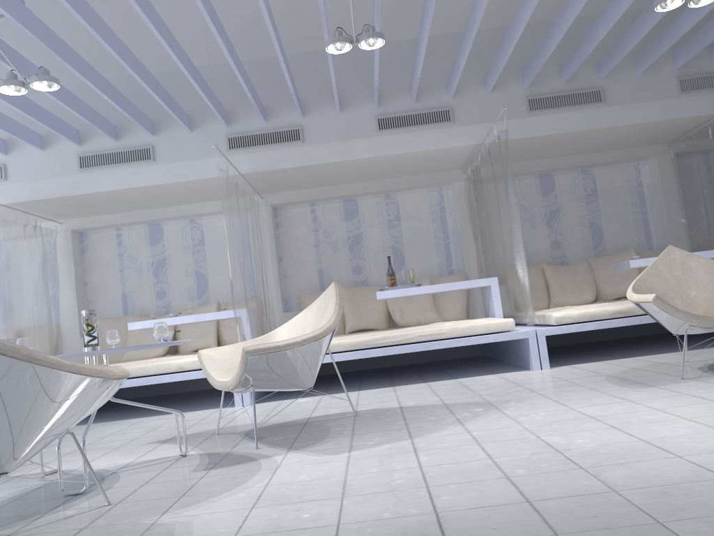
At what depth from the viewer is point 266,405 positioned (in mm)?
4435

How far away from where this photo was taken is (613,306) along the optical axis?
4.56m

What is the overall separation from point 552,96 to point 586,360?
8.12 feet

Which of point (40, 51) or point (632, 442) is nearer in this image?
point (632, 442)

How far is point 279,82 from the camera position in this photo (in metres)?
5.80

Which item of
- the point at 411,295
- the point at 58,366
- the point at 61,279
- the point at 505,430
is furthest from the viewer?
the point at 61,279

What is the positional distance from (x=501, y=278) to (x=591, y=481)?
150 inches

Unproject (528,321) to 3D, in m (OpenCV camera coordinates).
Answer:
(1.26, 0.39, 4.55)

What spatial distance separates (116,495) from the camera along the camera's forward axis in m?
2.26

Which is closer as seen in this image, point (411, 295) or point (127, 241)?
point (411, 295)

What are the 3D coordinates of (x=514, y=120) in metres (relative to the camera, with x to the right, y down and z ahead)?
(1.45, -1.36, 5.71)

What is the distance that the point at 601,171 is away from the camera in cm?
687

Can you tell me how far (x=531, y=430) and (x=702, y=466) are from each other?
0.81 meters

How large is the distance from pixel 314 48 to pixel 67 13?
6.89ft

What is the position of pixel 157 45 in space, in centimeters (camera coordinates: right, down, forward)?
(-172, -192, 532)

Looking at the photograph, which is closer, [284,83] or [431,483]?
[431,483]

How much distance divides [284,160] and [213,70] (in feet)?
3.60

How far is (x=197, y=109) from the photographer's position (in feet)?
19.0

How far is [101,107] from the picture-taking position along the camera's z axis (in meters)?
5.82

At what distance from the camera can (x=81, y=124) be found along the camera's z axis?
580 centimetres

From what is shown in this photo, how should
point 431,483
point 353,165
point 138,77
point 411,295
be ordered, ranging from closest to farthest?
1. point 431,483
2. point 138,77
3. point 411,295
4. point 353,165

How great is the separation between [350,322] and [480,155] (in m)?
2.09

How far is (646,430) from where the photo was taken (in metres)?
2.26
